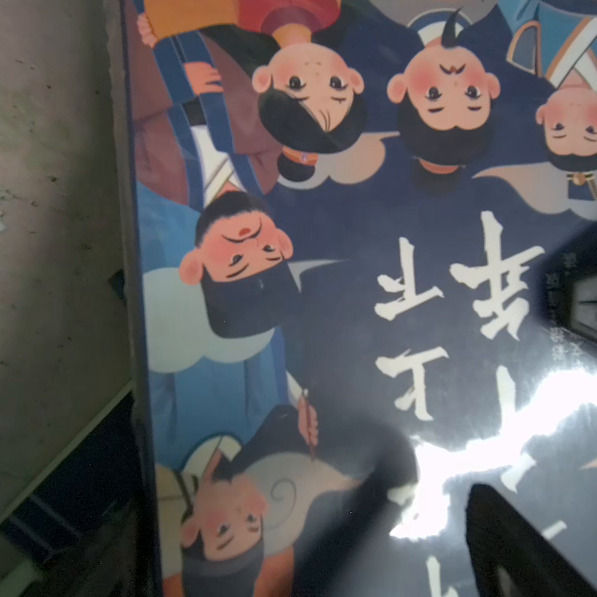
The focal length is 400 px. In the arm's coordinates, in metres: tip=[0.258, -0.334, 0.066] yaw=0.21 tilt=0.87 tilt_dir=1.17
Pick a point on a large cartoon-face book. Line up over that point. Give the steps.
Large cartoon-face book: at (404, 139)
Going straight down, the gripper lands at: (297, 502)
Error right in the picture ≈ 0.021 m
Error up in the picture ≈ 0.086 m
Picture right, in the arm's axes = (cos(yaw), sin(yaw)) = (cos(0.21), sin(0.21)) = (0.978, 0.208)
Picture up, in the arm's axes = (-sin(yaw), cos(yaw)) = (-0.208, 0.978)
Move = error right × picture right + error up × picture up = 0.021 × (0.978, 0.208) + 0.086 × (-0.208, 0.978) = (0.003, 0.088) m
Goal = tip + move = (0.258, -0.334) + (0.003, 0.088) = (0.261, -0.246) m
Distance to move = √(0.003² + 0.088²) = 0.088 m
Already lined up (within 0.02 m)? 0.088 ≥ 0.02, so no
